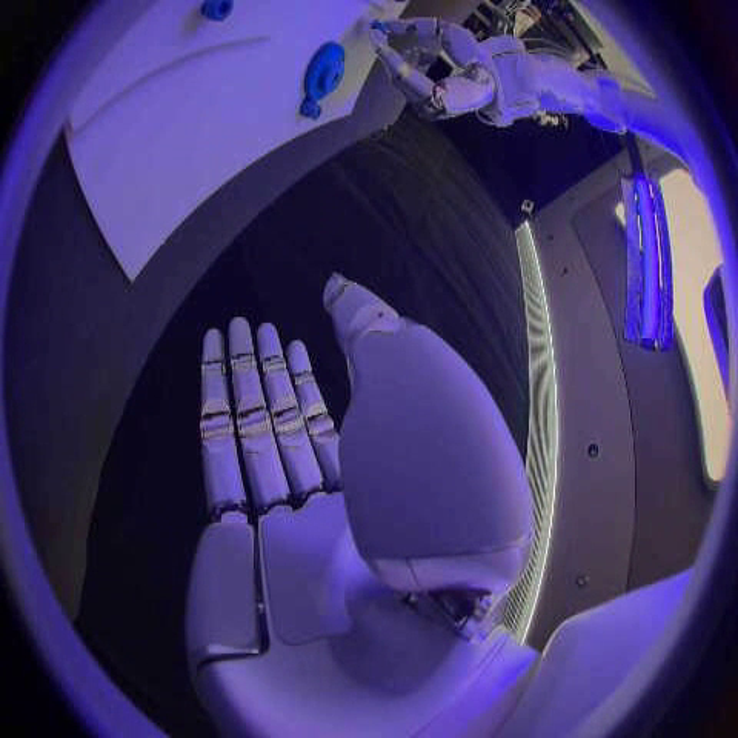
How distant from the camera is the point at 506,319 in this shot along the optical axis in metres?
1.40

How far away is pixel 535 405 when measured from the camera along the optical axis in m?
1.41

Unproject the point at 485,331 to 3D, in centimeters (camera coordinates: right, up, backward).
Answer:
(77.6, 19.0, -117.4)

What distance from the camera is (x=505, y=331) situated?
134.3cm

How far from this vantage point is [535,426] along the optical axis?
1.35 m

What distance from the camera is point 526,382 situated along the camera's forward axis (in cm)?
145.1

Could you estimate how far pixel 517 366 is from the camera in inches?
54.41

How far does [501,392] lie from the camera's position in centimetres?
118.2

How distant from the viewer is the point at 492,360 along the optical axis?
1.17m

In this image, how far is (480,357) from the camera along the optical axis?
1.10 m

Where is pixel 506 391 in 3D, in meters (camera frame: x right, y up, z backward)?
(0.989, -0.126, -1.221)
